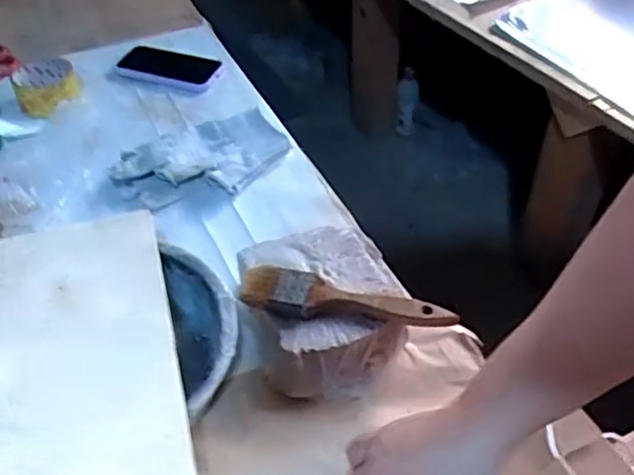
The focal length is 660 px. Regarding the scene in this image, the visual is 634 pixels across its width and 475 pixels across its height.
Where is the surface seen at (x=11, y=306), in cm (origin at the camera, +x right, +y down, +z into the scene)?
(-25.8, 5.9, 54.2)

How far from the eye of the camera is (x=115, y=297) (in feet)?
1.814

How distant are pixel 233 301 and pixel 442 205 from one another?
1280 millimetres

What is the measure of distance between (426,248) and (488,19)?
0.682m

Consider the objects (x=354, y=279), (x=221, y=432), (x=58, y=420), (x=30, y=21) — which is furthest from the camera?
(x=30, y=21)

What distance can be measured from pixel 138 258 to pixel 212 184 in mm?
203

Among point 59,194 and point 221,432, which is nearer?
point 221,432

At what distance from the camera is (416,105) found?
78.91 inches

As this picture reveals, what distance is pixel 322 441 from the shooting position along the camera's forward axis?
0.532 m

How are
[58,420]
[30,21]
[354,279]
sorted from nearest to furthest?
1. [58,420]
2. [354,279]
3. [30,21]

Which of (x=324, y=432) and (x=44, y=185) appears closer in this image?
(x=324, y=432)

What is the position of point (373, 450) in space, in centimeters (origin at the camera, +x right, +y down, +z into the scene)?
(3.7, 14.1, 43.9)

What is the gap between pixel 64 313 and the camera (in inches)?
21.26

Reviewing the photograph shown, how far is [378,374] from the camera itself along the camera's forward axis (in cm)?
56.8

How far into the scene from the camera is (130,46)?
1.032 m

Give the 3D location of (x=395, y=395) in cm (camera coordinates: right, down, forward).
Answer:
(6.7, 13.4, 56.4)

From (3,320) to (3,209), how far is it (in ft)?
0.765

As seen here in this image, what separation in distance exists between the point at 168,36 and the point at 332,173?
2.752ft

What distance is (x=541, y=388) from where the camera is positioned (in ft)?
1.251

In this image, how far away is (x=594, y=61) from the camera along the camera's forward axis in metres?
1.363

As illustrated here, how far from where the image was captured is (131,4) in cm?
122.4

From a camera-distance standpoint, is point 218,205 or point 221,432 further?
point 218,205

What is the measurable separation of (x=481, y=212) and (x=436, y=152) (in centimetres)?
20.8
